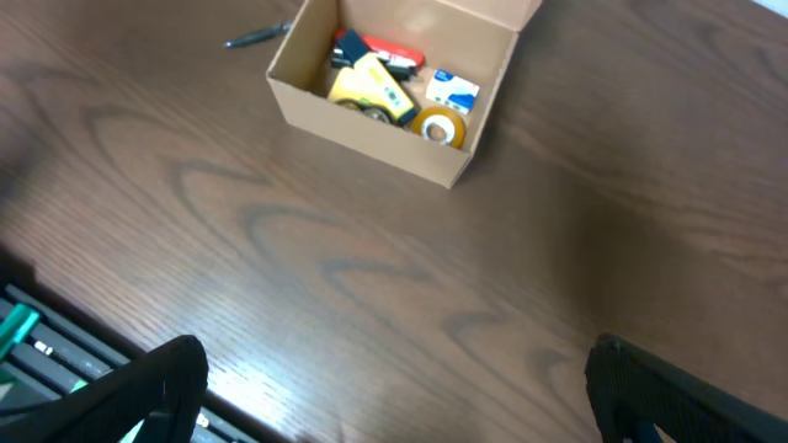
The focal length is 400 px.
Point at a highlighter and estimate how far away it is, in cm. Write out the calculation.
Position in the image: (367, 67)
Endpoints: (343, 35), (409, 121)
Apparent span = √((409 − 343)² + (121 − 35)²) = 108 px
True span ≈ 11.4 cm
Distance from the camera = focal length × true span ÷ apparent span = 400 × 11.4 ÷ 108 = 42.2 cm
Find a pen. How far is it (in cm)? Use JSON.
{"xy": [275, 31], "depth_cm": 45.1}
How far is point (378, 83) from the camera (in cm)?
42.7
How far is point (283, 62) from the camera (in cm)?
35.4
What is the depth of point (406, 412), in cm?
38.1
